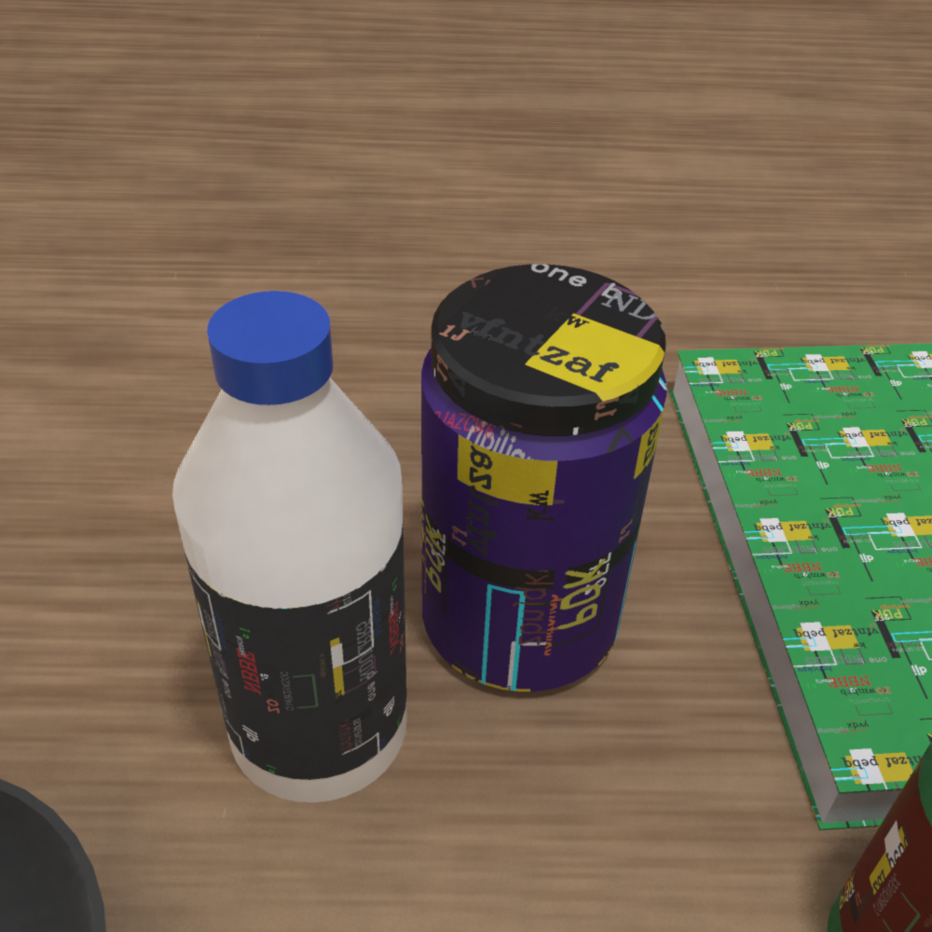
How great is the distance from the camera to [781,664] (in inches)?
15.30

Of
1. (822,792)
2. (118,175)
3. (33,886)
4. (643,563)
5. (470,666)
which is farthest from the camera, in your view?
(118,175)

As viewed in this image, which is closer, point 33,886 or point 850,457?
point 33,886

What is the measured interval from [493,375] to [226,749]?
171mm

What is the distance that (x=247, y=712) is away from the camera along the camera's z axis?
0.33 m

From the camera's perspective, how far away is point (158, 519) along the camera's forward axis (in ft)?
1.48

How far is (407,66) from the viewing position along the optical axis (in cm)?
79.3

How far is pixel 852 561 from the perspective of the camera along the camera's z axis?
0.41m

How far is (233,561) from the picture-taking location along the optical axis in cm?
27.5

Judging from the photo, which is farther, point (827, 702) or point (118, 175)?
point (118, 175)

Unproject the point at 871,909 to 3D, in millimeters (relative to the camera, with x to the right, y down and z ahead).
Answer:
(114, 124, 296)

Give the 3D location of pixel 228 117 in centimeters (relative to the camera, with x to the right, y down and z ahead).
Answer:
(-16.3, -23.9, 72.4)

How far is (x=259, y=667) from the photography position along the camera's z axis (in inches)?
12.06

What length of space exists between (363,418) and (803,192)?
1.572 feet

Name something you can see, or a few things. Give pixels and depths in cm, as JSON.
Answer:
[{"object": "jar", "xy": [535, 470], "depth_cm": 30.8}]

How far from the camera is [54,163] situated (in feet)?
2.20

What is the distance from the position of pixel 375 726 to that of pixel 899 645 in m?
0.19

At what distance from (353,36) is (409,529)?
53.2 cm
